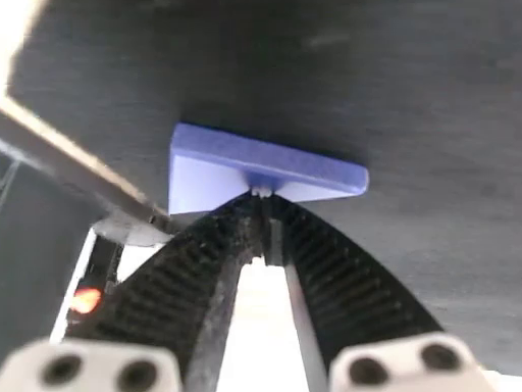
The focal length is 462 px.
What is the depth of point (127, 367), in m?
0.072
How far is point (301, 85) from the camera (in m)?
0.084
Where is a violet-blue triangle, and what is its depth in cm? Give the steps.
Pixel: (242, 168)
Edge pixels: (169, 168), (367, 168)
Apparent size = 367 − 169 = 198 px
Actual size ≈ 4.6 cm
Depth = focal length × actual size / apparent size = 462 × 4.6 / 198 = 10.7 cm
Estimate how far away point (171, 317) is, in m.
0.086
